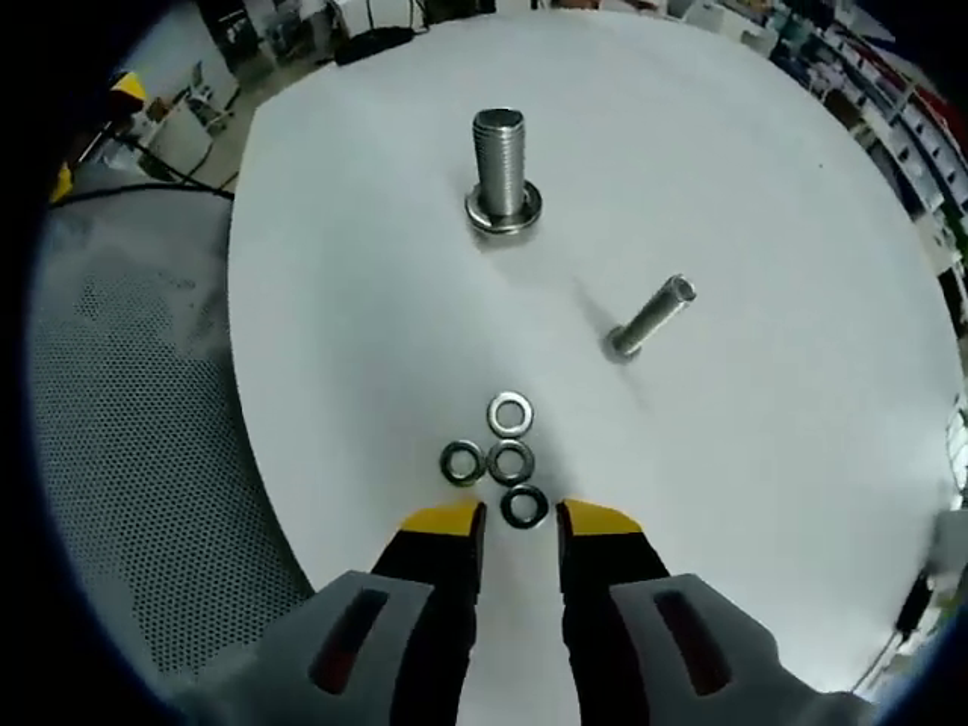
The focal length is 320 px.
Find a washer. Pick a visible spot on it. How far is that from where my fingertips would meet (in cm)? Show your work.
Where the fingertips would meet: pixel (535, 493), depth ≈ 12.8 cm
Washer: pixel (505, 400), depth ≈ 13.3 cm
Forward = object depth - fingertip depth = 13.3 - 12.8 = 0.5 cm
Right of the fingertips ≈ -1.2 cm
Down from the fingertips ≈ -4.0 cm
Total distance = √(forward² + right² + down²) = √(0.5² + (-1.2)² + (-4.0)²) = 4.2 cm
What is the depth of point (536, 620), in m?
0.110
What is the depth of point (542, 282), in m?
0.147
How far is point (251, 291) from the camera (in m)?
0.152
